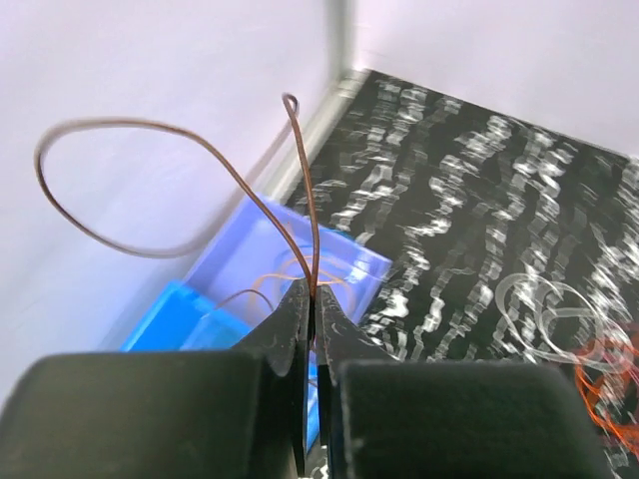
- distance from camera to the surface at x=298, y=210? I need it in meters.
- 0.638 m
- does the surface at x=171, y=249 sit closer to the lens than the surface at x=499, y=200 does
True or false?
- True
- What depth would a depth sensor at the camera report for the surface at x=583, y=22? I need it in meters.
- 0.517 m
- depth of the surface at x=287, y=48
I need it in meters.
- 0.571 m
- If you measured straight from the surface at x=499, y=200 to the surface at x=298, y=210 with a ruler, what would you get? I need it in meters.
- 0.329 m
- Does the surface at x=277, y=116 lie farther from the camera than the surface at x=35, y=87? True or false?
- True
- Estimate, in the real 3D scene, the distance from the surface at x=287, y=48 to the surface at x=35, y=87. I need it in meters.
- 0.369 m
